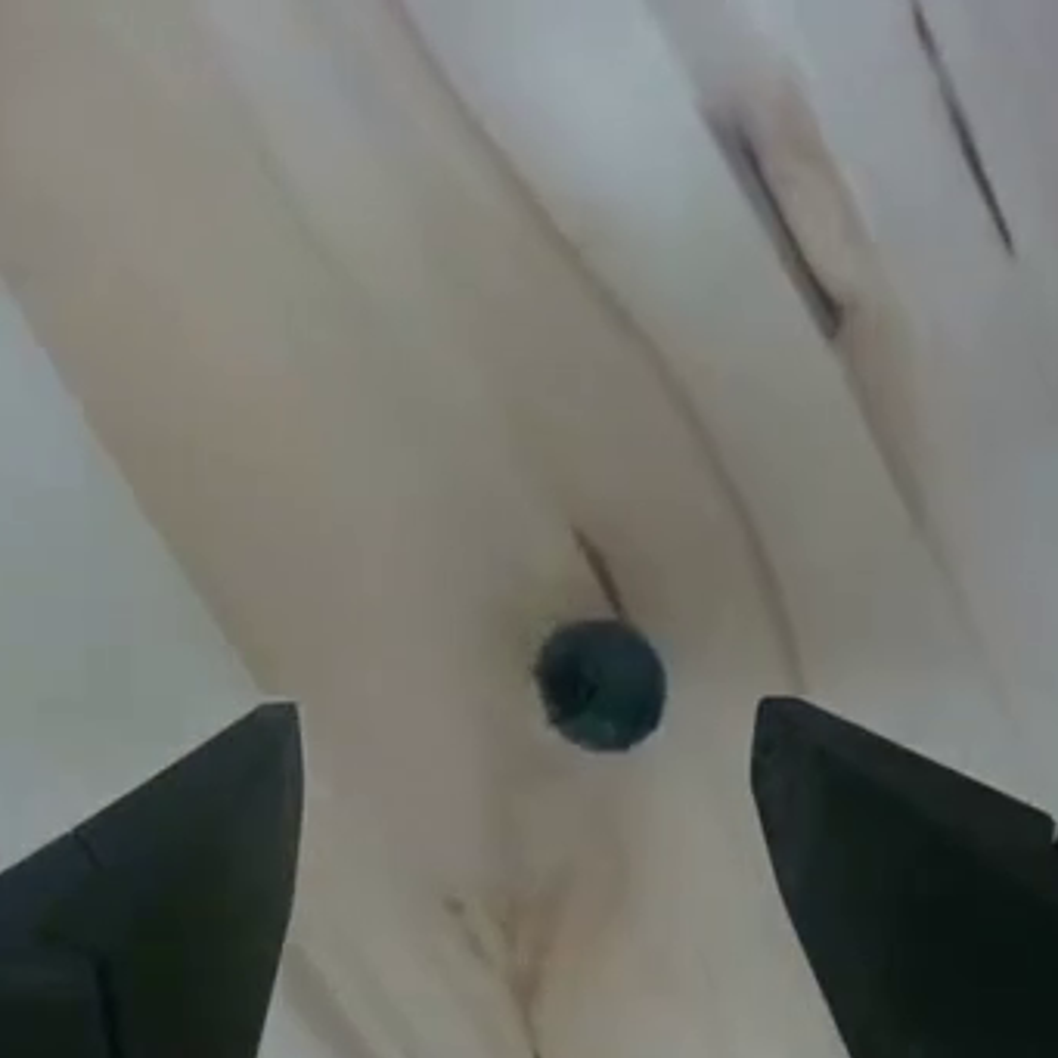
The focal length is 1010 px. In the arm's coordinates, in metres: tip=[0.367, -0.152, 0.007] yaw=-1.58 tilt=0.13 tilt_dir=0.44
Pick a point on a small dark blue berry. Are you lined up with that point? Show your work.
Small dark blue berry: pixel (603, 684)
Going straight down, the gripper lands at: (527, 693)
Error right in the picture ≈ 0.008 m
Error up in the picture ≈ 0.003 m
Picture right, in the arm's axes = (cos(yaw), sin(yaw)) = (cos(-1.58), sin(-1.58)) = (-0.009, -1.000)
Picture up, in the arm's axes = (-sin(yaw), cos(yaw)) = (1.000, -0.009)
Move = error right * picture right + error up * picture up = 0.008 * (-0.009, -1.000) + 0.003 * (1.000, -0.009) = (0.003, -0.008) m
Goal = tip + move = (0.367, -0.152) + (0.003, -0.008) = (0.370, -0.160) m
Distance to move = sqrt(0.003^2 + (-0.008)^2) = 0.009 m
Lined up (within 0.02 m)? 0.009 < 0.02, so yes
